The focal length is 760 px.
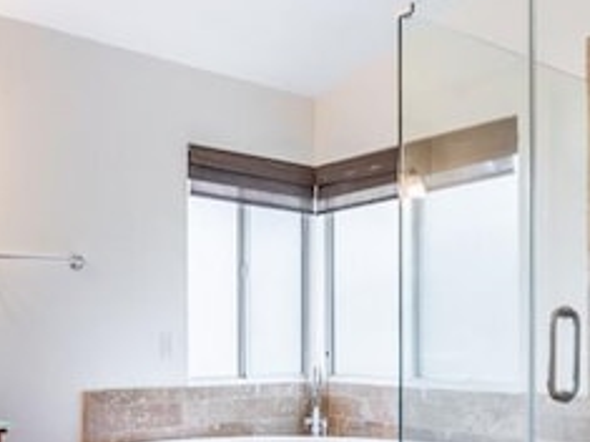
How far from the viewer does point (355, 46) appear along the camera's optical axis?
3917 mm

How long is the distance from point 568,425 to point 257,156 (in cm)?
193

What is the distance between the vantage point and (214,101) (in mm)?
3822

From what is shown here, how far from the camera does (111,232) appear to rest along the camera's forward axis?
332 centimetres

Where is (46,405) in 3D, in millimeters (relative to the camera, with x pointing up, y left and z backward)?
(-766, 1034, -2998)

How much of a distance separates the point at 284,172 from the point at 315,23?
79cm

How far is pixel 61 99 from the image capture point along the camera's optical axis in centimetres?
322

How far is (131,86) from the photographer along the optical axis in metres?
3.48

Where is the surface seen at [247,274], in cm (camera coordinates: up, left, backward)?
(-30, 27, -410)

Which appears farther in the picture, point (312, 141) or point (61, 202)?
point (312, 141)

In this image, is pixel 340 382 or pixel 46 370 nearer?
pixel 46 370

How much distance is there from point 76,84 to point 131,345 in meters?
1.17

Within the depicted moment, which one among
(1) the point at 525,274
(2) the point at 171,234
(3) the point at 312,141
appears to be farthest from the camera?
(3) the point at 312,141

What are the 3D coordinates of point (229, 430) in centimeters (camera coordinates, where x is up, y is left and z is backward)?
(-102, 32, -361)

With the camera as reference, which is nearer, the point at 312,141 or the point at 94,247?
the point at 94,247

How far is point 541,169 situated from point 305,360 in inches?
65.6

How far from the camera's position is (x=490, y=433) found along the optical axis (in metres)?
2.72

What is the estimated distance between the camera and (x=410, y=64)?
306cm

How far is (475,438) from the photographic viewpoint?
2716 millimetres

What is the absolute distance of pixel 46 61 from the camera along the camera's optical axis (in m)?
3.19

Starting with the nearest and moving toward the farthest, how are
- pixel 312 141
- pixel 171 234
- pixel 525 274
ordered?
pixel 525 274
pixel 171 234
pixel 312 141

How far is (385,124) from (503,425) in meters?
1.75

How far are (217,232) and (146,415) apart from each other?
1.10 metres
